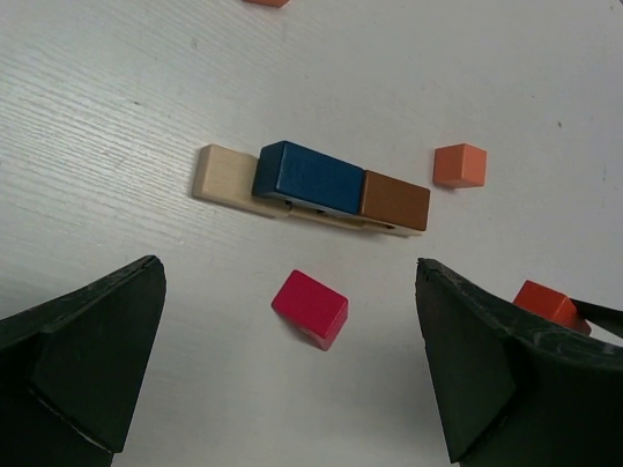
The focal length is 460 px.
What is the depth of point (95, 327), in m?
0.10
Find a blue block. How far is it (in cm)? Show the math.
Position in the image: (304, 177)
Edges: (258, 165), (360, 190)
Span in pixels = √((360 − 258)² + (190 − 165)²) = 105 px
True span ≈ 6.4 cm
Distance from the camera = focal length × true span / span in pixels = 460 × 6.4 / 105 = 28.0 cm
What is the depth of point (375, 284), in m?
0.34
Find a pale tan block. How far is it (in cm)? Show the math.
Position in the image: (224, 175)
Edges: (238, 207), (252, 156)
Span in pixels = √((252 − 238)² + (207 − 156)²) = 53 px
True span ≈ 3.2 cm
Distance from the camera = focal length × true span / span in pixels = 460 × 3.2 / 53 = 27.8 cm
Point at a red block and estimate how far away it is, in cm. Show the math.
Position in the image: (311, 305)
Edges: (298, 328), (325, 287)
Span in pixels = √((325 − 298)² + (328 − 287)²) = 49 px
True span ≈ 3.2 cm
Distance from the camera = focal length × true span / span in pixels = 460 × 3.2 / 49 = 30.0 cm
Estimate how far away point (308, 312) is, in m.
0.29
